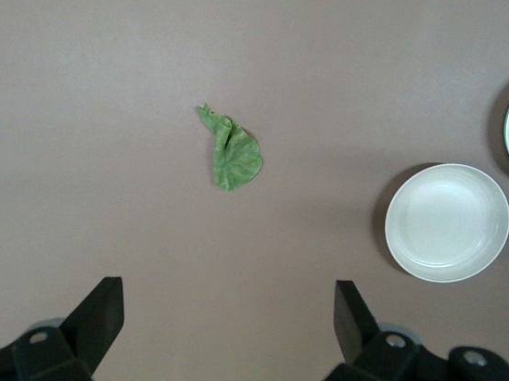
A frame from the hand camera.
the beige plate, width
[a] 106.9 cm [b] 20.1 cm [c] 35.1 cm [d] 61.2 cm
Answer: b
